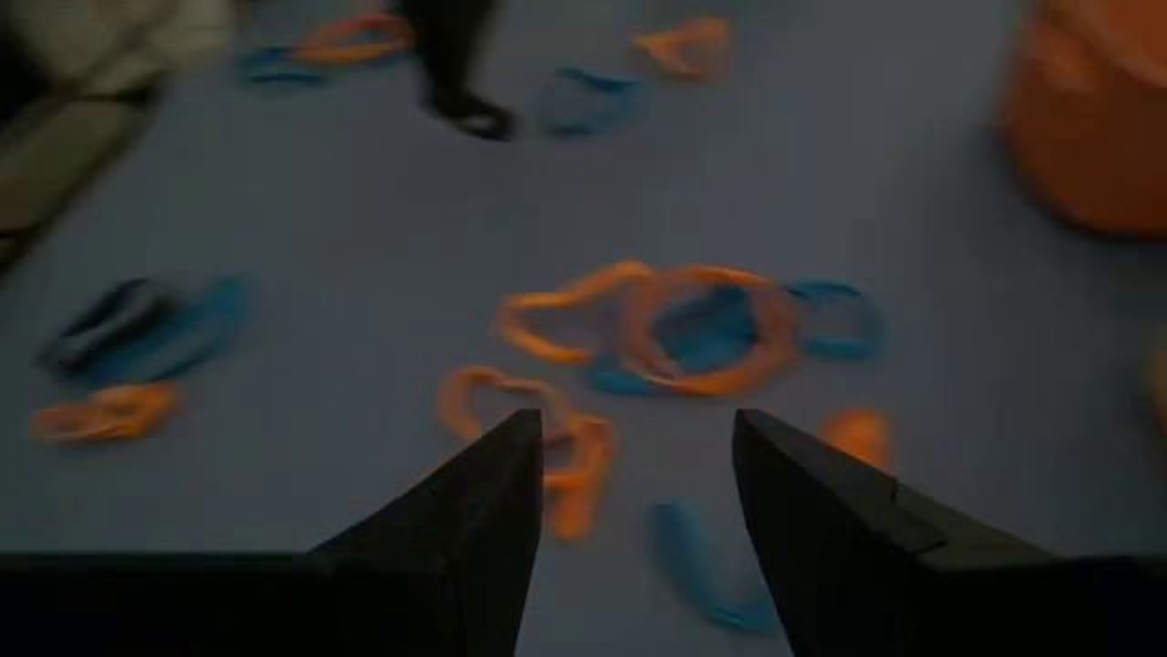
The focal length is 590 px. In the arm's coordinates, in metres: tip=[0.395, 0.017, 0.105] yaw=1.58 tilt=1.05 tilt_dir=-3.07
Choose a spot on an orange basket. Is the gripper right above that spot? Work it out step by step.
Orange basket: at (1087, 93)
Where the gripper would land: (652, 601)
Error right in the picture ≈ 0.198 m
Error up in the picture ≈ 0.184 m
Picture right, in the arm's axes = (cos(yaw), sin(yaw)) = (cos(1.58), sin(1.58)) = (-0.009, 1.000)
Picture up, in the arm's axes = (-sin(yaw), cos(yaw)) = (-1.000, -0.009)
Move = error right × picture right + error up × picture up = 0.198 × (-0.009, 1.000) + 0.184 × (-1.000, -0.009) = (-0.186, 0.196) m
Goal = tip + move = (0.395, 0.017) + (-0.186, 0.196) = (0.209, 0.213) m
Distance to move = √((-0.186)² + 0.196²) = 0.270 m
Lined up (within 0.02 m)? 0.270 ≥ 0.02, so no
